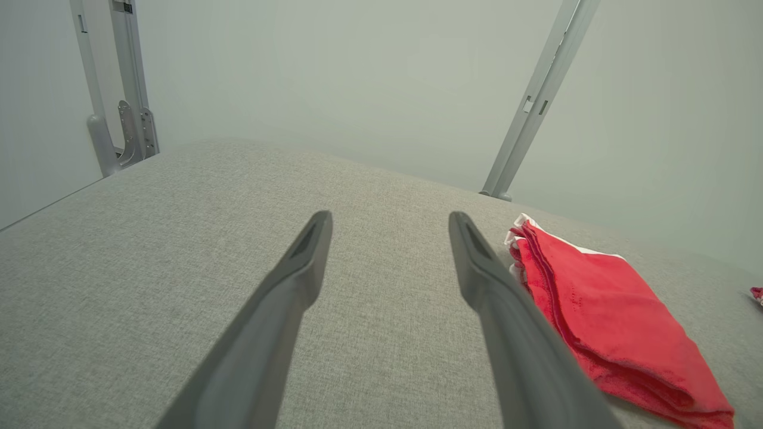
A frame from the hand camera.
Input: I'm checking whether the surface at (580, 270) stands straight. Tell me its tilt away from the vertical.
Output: 75 degrees
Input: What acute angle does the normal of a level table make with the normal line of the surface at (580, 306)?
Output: 17 degrees
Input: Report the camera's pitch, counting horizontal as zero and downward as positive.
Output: 36 degrees
